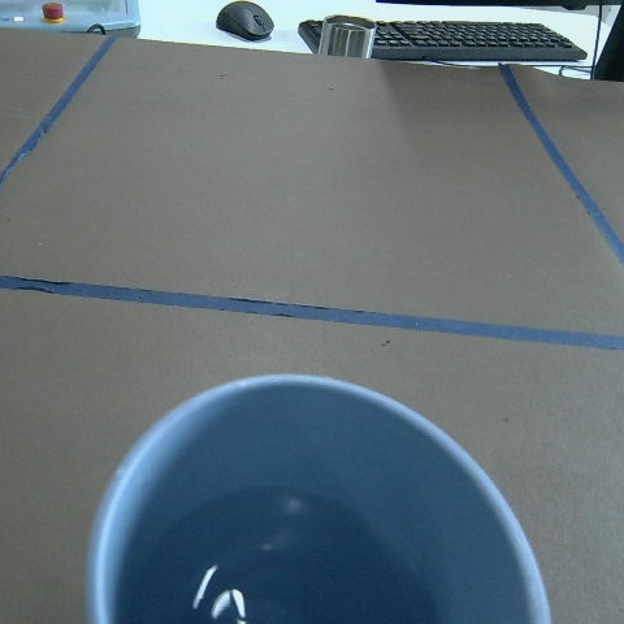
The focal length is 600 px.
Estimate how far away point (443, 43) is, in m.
0.917
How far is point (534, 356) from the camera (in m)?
0.302
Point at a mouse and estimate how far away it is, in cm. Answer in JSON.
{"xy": [245, 20], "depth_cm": 94.2}
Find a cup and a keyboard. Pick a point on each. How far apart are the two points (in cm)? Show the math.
Cup: at (346, 35), depth ~ 62.7 cm
Keyboard: at (467, 42), depth ~ 92.8 cm
Gap in the image plane ~ 27.8 cm
Depth gap = 92.8 - 62.7 = 30.1 cm
Total distance = sqrt(gap in the image plane**2 + depth gap**2) = sqrt(27.8**2 + 30.1**2) = 41.0 cm
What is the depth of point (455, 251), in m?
0.367
